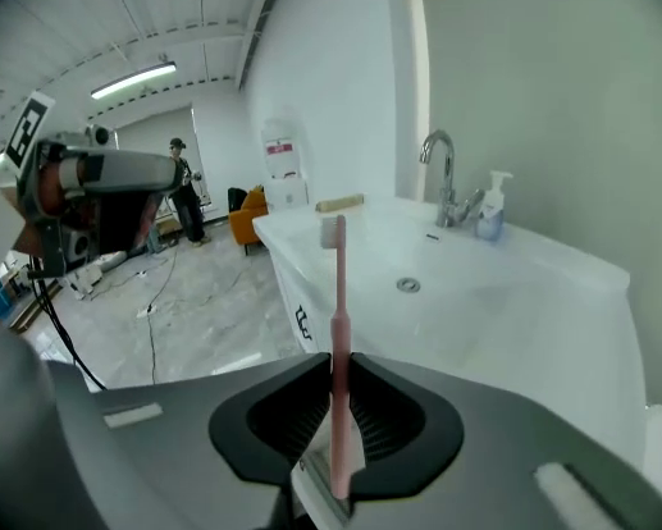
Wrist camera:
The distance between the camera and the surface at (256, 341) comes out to 46.9 inches.
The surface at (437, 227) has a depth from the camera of 20.5 inches.
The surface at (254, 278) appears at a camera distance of 74.3 inches.
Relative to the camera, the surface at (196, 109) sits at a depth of 111.9 inches.
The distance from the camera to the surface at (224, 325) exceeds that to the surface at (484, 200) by 37.7 inches.
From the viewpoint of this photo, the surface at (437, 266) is 19.6 inches away.
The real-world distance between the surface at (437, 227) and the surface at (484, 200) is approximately 6.3 inches.
